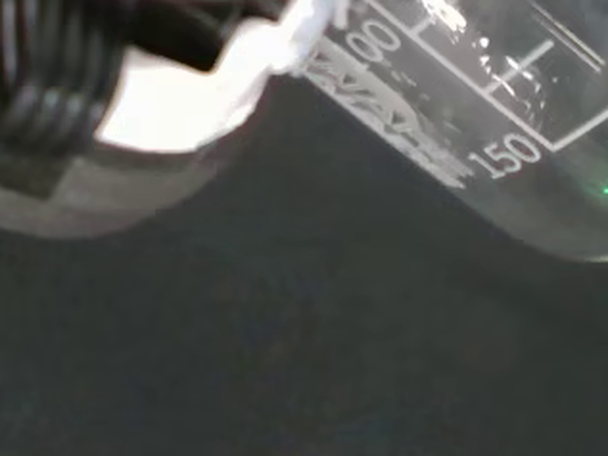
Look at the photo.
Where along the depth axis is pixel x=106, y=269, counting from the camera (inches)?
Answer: 10.3
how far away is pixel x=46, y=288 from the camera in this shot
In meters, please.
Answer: 0.255
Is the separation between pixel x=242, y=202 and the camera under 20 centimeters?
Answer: no
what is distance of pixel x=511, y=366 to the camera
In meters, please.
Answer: 0.315
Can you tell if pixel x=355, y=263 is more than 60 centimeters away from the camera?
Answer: no
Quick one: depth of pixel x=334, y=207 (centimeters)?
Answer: 29.0
